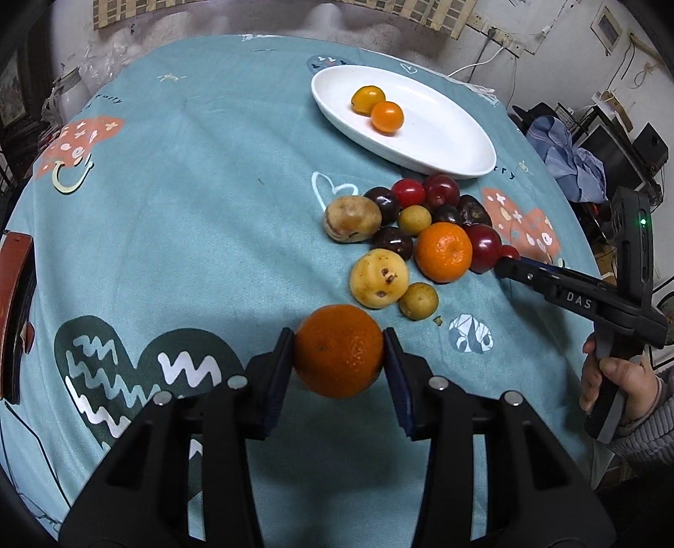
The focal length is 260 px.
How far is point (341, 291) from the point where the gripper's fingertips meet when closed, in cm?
4.8

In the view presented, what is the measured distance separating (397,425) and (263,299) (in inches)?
4.63

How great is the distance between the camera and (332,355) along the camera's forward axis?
101 millimetres

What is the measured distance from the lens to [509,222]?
25.8 cm

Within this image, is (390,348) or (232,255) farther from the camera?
(232,255)

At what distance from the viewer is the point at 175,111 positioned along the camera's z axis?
215 millimetres

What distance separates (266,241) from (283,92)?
0.226m

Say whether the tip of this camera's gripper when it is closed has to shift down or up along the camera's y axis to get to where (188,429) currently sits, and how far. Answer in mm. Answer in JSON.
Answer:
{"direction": "down", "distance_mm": 18}

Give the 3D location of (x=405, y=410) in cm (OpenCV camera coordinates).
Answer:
(2.2, 4.5, 7.0)

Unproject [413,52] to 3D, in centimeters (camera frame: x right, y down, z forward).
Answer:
(32.2, -89.6, 76.6)

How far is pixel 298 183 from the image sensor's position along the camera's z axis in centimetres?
20.8

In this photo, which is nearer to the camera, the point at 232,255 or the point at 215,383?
the point at 215,383

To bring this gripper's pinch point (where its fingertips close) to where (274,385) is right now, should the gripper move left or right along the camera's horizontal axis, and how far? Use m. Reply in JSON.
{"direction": "left", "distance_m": 0.021}

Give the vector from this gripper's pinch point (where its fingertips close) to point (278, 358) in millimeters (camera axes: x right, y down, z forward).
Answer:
(-22, 0, -38)

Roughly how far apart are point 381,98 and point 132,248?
0.298 m

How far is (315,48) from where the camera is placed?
0.370 m

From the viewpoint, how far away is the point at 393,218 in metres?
0.199

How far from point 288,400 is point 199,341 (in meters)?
0.063

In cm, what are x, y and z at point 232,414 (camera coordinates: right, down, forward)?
(-3.0, 4.2, 6.1)

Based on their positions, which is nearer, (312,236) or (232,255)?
(232,255)

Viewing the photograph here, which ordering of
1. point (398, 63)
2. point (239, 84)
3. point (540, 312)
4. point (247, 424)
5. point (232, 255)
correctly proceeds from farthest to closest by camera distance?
1. point (398, 63)
2. point (239, 84)
3. point (540, 312)
4. point (232, 255)
5. point (247, 424)

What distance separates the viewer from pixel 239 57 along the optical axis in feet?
1.004

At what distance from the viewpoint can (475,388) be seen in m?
0.162

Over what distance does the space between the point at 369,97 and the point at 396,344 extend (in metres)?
0.275

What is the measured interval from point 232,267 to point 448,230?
15.3 cm

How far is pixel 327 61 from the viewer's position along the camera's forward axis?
0.337 m

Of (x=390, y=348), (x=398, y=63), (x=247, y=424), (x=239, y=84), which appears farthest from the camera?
(x=398, y=63)
